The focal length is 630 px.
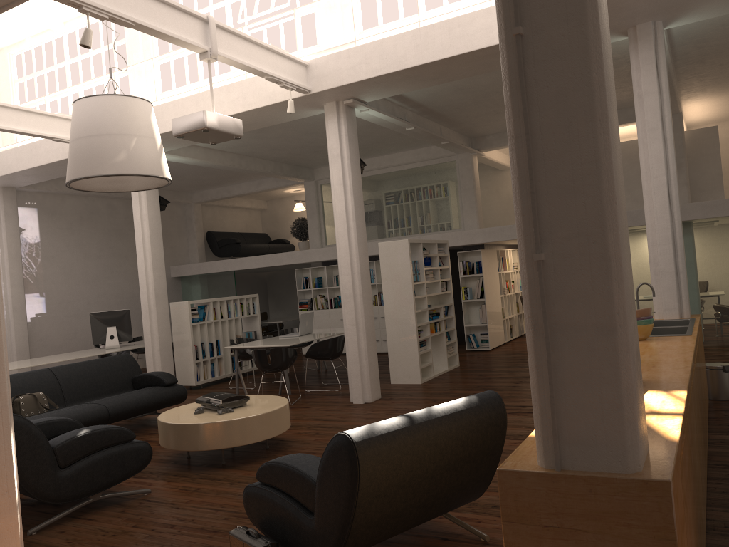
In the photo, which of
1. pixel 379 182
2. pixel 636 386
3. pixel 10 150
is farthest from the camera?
pixel 379 182

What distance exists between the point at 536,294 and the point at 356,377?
7938mm

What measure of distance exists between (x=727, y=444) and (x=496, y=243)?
10.1 meters

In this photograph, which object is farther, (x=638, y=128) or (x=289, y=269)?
(x=289, y=269)

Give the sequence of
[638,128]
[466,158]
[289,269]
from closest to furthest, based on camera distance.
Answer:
1. [638,128]
2. [466,158]
3. [289,269]

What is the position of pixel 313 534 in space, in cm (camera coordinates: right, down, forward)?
(-33, 168, 406)

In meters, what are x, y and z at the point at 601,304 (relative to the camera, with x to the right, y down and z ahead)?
(0.96, 0.12, 2.54)

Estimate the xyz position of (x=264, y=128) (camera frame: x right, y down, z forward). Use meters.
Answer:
(-2.07, -3.00, 13.09)

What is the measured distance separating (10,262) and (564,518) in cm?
1559

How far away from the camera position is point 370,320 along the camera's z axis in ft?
34.7

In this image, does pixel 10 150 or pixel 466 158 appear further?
pixel 466 158

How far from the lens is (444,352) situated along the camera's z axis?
13.0 metres

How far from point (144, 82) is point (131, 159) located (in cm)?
561

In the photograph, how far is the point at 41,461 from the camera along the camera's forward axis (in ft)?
18.8

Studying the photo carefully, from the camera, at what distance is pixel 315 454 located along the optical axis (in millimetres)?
7569

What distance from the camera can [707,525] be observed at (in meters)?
4.65

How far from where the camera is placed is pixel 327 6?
10823 mm

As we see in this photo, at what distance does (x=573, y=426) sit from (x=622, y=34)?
295 inches

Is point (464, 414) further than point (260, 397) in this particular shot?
No

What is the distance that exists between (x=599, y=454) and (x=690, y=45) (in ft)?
32.3

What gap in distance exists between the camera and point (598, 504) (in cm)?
253

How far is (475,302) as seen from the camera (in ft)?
52.3

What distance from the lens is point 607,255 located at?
253cm
